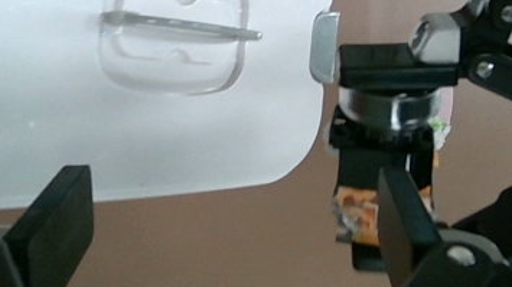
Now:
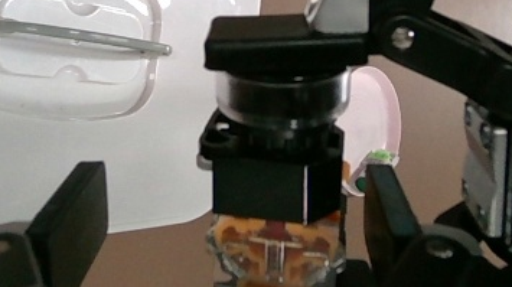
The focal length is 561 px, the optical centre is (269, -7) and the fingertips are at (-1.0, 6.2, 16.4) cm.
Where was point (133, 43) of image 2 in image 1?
[228, 31]
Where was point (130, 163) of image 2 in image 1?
[224, 132]
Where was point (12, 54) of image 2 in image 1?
[131, 40]
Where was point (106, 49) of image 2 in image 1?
[205, 35]
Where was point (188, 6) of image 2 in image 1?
out of view
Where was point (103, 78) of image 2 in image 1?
[202, 59]
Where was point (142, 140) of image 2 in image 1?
[234, 112]
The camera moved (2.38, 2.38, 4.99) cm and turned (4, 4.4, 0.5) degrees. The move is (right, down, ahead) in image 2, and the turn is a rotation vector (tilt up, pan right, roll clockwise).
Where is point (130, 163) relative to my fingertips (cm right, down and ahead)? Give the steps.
Same point in image 1: (224, 132)
Lens distortion: small
Corrected for the turn = (224, 132) rotated by (-4, -4.4, -0.5) degrees = (180, 176)
Parallax in x = 180 - 130 = 50 px
Pixels from centre = 180 - 269 = -89 px
Depth = (focal length * move right - pixels from centre * move ahead) / parallax = (561 * 2.38 - (-89) * 4.99) / 50 = (1335.18 - (-444.11)) / 50 = 1779.29 / 50 = 35.6 cm
Right of the camera = (x - centre x) * depth / focal length = (130 - 269) * 35.6 / 561 = -8.8 cm
Down from the camera = (y - centre y) * depth / focal length = (163 - (-7)) * 35.6 / 561 = 10.8 cm
From the fingertips = (right, down, depth) - fingertips = (-8.8, 10.8, 35.6) - (-1.0, 6.2, 16.4) = (-7.8, 4.6, 19.2) cm
Between the fingers? no
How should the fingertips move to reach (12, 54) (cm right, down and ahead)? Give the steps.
Same point in image 1: (131, 40)
Lens distortion: small
Corrected for the turn = (131, 40) rotated by (-4, -4.4, -0.5) degrees = (84, 83)
Parallax in x = 84 - 12 = 72 px
Pixels from centre = 84 - 269 = -185 px
Depth = (focal length * move right - pixels from centre * move ahead) / parallax = (561 * 2.38 - (-185) * 4.99) / 72 = (1335.18 - (-923.15)) / 72 = 2258.33 / 72 = 31.4 cm
Right of the camera = (x - centre x) * depth / focal length = (12 - 269) * 31.4 / 561 = -14.4 cm
Down from the camera = (y - centre y) * depth / focal length = (54 - (-7)) * 31.4 / 561 = 3.4 cm
From the fingertips = (right, down, depth) - fingertips = (-14.4, 3.4, 31.4) - (-1.0, 6.2, 16.4) = (-13.4, -2.8, 15.0) cm
Between the fingers? no
